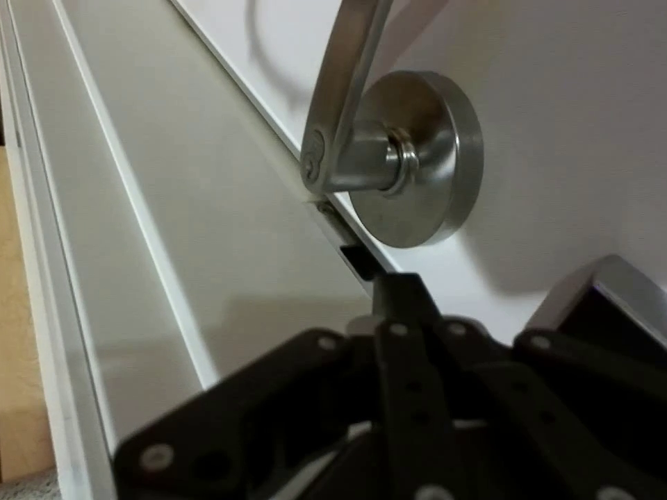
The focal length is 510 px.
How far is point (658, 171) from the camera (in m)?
0.175
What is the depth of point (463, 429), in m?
0.094
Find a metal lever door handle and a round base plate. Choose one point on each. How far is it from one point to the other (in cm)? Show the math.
Metal lever door handle: pixel (393, 137), depth ≈ 24.6 cm
Round base plate: pixel (415, 101), depth ≈ 24.2 cm
Difference across the image ≈ 1.9 cm
Depth difference = 24.6 - 24.2 = 0.4 cm
Distance = √(difference across the image² + depth difference²) = √(1.9² + 0.4²) = 1.9 cm
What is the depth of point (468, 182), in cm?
23.5
